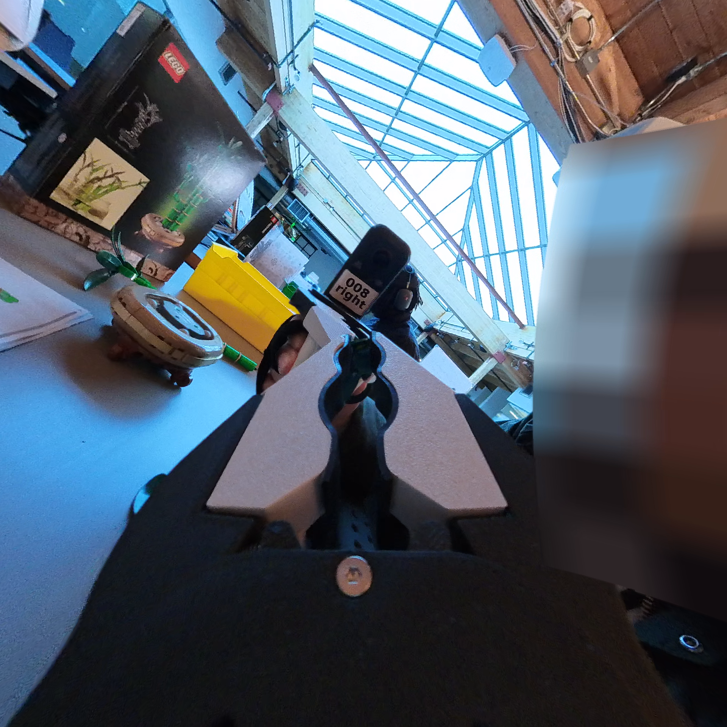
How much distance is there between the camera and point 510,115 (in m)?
4.666

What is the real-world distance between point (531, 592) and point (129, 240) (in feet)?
1.813

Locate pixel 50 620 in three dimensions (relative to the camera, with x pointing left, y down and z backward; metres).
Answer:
(0.121, 0.099, -0.118)

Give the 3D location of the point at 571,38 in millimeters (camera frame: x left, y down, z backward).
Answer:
(-1364, -2130, -1996)

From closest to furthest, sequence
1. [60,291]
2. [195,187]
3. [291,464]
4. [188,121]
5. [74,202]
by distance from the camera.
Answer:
[291,464] → [60,291] → [74,202] → [188,121] → [195,187]

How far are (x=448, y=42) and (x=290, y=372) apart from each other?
5.969m

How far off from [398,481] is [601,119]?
312.3 cm

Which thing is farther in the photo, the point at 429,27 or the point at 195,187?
the point at 429,27

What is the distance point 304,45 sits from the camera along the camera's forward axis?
190.49 inches

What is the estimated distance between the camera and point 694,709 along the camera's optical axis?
7.46 inches

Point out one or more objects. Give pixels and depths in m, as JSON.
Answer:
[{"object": "short green stalk segment", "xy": [240, 356], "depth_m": 0.469}, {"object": "black lego box", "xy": [130, 149], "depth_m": 0.361}, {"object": "grey table", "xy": [59, 452], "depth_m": 0.169}]

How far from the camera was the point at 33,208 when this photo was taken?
13.23 inches

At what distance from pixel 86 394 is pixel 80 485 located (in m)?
0.079

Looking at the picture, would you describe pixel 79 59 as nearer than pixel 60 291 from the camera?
No

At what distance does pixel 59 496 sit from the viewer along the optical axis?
153 millimetres

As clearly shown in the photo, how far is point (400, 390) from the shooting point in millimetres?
97

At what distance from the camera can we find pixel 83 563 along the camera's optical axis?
139 millimetres

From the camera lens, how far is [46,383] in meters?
0.198
